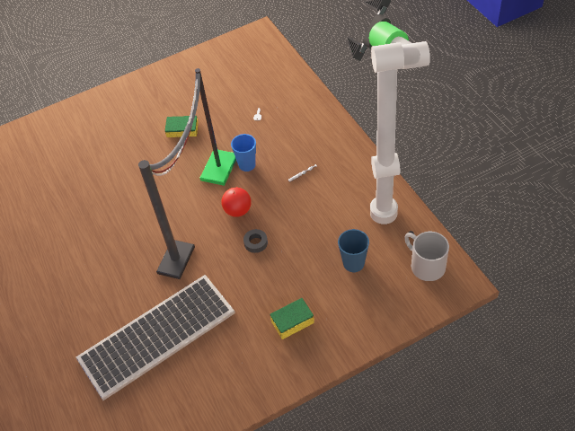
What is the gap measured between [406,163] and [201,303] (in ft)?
5.41

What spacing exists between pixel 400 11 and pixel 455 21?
10.70 inches

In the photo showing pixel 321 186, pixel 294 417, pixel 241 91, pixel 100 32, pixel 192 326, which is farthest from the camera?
pixel 100 32

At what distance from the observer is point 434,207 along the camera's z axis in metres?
3.17

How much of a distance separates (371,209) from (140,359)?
0.67 meters

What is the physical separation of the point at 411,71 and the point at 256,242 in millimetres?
1905

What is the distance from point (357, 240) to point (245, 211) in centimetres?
30.4

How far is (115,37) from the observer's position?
3929 mm

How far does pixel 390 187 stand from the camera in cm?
190.8

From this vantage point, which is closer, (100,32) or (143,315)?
(143,315)

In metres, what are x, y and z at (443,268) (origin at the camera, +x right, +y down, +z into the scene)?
(0.368, 0.124, 1.871)

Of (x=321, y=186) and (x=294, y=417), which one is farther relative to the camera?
(x=294, y=417)

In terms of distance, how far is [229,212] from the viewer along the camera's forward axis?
201.3cm

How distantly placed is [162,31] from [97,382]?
2.51 meters

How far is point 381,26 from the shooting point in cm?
183.3

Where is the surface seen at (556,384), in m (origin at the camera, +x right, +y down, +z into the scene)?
(0.913, 0.575, 2.692)

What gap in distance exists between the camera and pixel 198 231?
203.4 cm

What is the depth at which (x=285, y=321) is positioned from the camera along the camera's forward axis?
1819mm

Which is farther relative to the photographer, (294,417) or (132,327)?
(294,417)

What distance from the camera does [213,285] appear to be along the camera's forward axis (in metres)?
1.92

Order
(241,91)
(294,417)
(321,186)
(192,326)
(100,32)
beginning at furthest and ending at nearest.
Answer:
1. (100,32)
2. (294,417)
3. (241,91)
4. (321,186)
5. (192,326)

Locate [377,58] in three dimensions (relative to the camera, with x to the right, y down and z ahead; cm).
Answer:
(18.2, -31.6, 159.7)

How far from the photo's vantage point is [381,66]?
1.61m
